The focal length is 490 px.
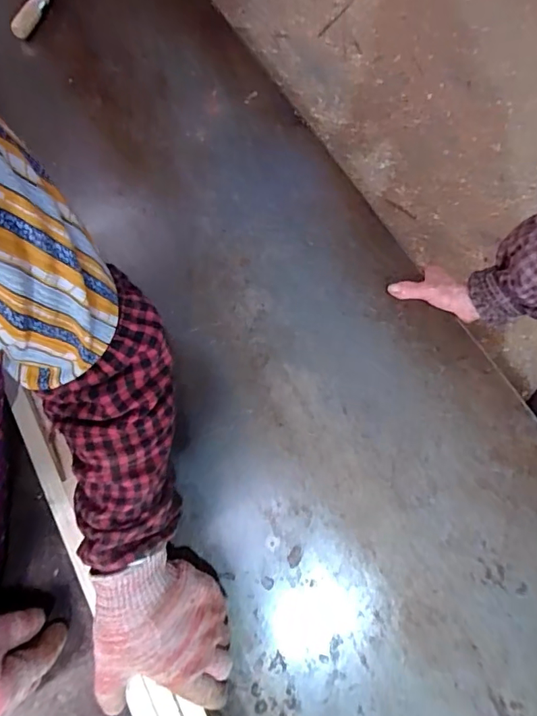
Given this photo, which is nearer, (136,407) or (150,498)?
(136,407)

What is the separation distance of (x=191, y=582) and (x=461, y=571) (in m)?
0.276

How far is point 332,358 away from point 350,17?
1.882 m

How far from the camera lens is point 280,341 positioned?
0.601 m

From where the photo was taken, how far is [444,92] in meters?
1.647

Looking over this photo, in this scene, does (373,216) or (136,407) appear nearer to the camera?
(136,407)

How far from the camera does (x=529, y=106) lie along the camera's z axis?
162.9 cm

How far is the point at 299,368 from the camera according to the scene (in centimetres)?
59.1

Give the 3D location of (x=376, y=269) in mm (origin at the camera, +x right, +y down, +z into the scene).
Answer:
(136, -112, 620)

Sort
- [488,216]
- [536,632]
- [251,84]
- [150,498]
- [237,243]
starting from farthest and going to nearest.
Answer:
[488,216]
[251,84]
[237,243]
[536,632]
[150,498]

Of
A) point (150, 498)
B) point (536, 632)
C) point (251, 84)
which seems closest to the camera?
point (150, 498)

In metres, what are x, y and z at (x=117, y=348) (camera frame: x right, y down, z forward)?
(-0.105, -0.007, 0.341)

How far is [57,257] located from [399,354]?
44.2 centimetres

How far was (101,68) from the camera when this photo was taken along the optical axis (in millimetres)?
734

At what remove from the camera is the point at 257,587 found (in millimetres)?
517

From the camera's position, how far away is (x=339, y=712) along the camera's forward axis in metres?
0.493

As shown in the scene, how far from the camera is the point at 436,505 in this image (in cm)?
54.4

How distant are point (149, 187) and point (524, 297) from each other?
496 millimetres

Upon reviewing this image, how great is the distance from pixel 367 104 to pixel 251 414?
59.70 inches

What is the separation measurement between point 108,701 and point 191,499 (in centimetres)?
18.5

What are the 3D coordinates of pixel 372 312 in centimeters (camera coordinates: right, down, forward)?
(12.7, -5.7, 61.1)

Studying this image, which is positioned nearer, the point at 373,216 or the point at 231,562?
the point at 231,562

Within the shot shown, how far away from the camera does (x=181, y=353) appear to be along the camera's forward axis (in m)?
0.587
